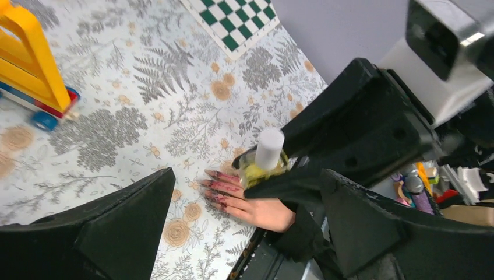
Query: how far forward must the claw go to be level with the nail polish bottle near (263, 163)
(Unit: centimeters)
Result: Approx. 1.6 centimeters.
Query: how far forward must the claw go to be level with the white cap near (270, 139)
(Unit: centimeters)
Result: Approx. 1.8 centimeters.
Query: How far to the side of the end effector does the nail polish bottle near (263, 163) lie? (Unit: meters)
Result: Right by 0.012 meters.
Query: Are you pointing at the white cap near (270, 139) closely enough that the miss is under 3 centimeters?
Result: Yes.
